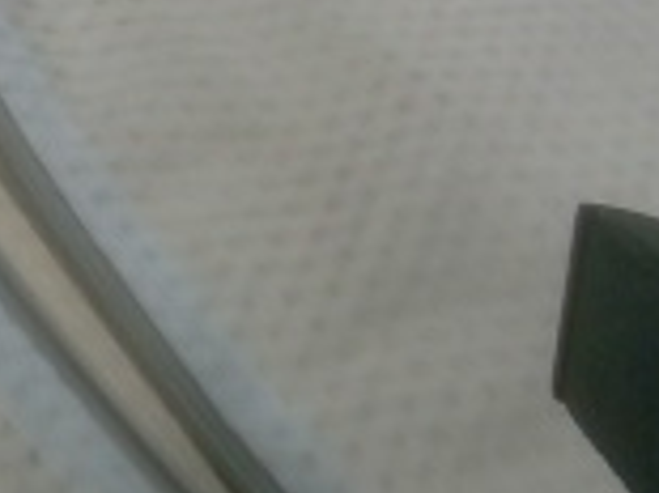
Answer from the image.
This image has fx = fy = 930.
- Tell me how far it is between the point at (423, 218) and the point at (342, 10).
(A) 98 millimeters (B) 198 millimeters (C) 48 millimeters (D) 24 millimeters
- C
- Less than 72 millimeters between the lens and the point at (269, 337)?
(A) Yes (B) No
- B
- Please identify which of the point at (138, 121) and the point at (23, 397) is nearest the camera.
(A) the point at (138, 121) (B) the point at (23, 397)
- B
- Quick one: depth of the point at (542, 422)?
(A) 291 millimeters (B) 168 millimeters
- B
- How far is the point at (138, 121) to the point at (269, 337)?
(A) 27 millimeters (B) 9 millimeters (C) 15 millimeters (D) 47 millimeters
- D
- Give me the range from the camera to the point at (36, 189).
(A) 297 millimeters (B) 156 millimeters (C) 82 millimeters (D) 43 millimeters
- B
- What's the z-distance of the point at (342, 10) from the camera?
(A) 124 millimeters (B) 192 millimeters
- B
